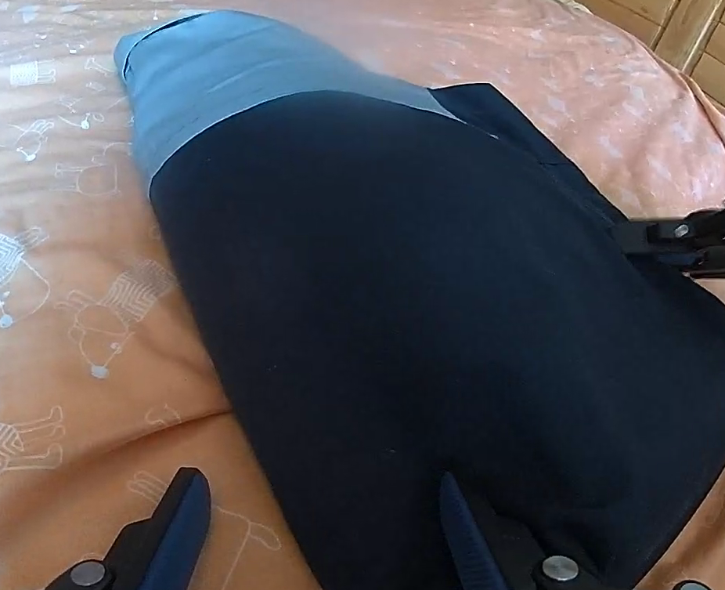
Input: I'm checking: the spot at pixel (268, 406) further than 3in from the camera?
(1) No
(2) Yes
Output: (2)
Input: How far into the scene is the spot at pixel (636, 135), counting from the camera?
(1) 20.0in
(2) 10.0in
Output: (1)
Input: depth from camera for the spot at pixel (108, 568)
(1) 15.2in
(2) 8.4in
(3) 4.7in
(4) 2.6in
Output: (4)
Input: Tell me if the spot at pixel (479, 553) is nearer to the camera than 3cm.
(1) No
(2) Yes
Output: (1)
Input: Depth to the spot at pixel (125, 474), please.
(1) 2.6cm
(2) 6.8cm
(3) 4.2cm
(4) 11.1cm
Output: (4)
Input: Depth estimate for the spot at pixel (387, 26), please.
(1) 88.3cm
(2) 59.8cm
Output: (2)
